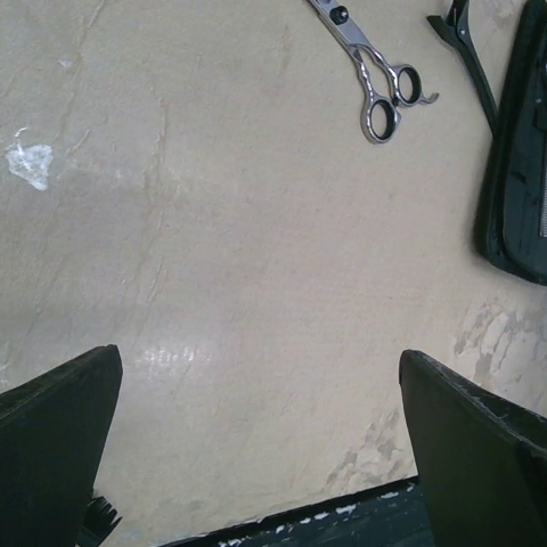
A lid slides in horizontally and hides the hair clip seen at x=467, y=56 only after hiding the loose scissors seen at x=368, y=86. From which side of the image does it enter: left or right?
(a) left (b) right
(a) left

If the hair clip seen at x=467, y=56 were pushed directly away from the centre of the photo, which way would it move in the image, right or left?
(a) left (b) right
(b) right

